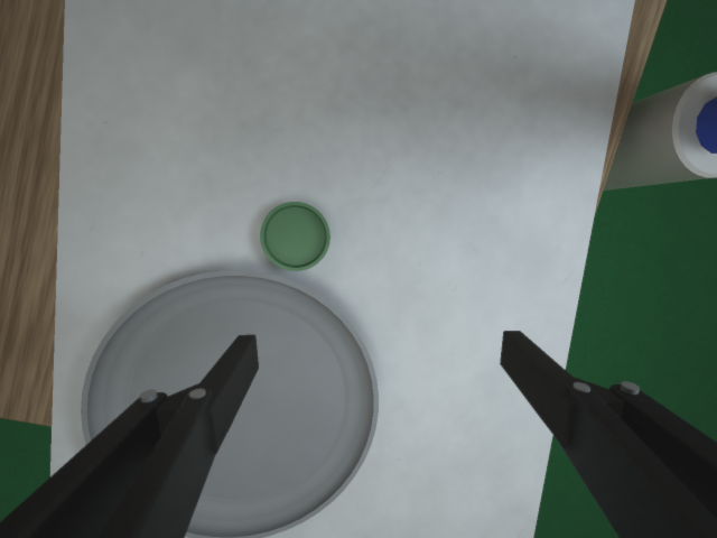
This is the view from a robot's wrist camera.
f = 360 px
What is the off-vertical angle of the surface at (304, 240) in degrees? 90
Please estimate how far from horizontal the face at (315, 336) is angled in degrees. 2
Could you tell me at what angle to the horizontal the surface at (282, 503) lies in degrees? 20
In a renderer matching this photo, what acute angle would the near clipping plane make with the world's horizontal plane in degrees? 10
